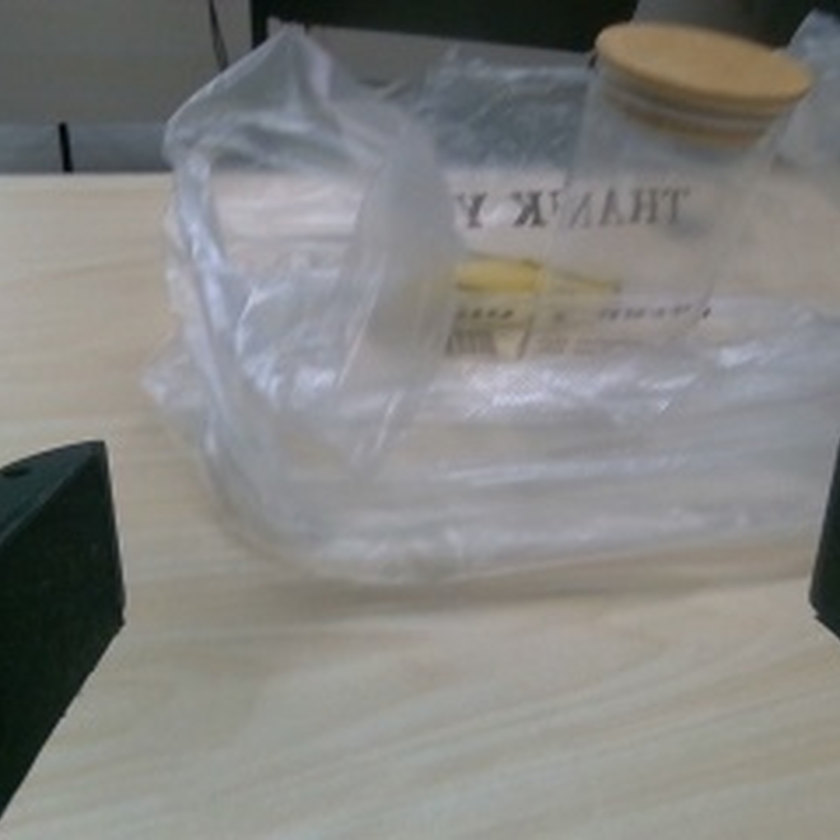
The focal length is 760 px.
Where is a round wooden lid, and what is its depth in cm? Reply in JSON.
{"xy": [698, 68], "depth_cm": 22.9}
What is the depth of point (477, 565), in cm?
27.5
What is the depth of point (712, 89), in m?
0.218
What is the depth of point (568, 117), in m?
0.377
